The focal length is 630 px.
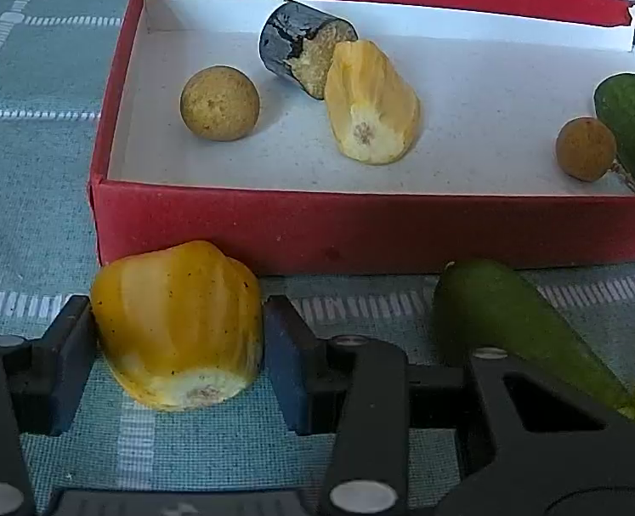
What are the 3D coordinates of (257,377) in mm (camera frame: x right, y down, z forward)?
(-14, 29, 153)

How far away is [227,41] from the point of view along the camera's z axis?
303 millimetres

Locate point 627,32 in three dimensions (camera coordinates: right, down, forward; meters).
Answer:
(0.209, -0.134, 0.362)

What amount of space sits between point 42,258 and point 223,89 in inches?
3.52

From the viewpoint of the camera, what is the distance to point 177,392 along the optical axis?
0.14 m

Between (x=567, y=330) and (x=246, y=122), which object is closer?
(x=567, y=330)

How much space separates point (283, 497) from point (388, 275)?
0.14 metres

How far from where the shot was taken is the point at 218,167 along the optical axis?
22.7 centimetres

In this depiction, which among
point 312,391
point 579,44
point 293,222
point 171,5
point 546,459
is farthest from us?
point 579,44

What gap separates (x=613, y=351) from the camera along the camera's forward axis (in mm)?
190

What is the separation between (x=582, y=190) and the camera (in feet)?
0.81

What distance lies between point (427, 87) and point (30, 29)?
0.21m

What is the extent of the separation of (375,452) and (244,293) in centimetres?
8.0

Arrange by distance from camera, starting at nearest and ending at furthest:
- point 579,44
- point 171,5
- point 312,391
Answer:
1. point 312,391
2. point 171,5
3. point 579,44

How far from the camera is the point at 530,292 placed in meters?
0.16

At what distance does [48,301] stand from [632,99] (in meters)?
0.25

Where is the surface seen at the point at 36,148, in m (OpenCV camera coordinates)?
(-0.107, -0.041, 0.223)

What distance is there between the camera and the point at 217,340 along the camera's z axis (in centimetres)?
13.9

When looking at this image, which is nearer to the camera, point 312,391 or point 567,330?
point 312,391

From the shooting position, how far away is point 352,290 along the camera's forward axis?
19.3 centimetres

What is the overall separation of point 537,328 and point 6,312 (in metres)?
0.14

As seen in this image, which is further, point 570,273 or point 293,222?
point 570,273

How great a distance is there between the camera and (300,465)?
0.15m
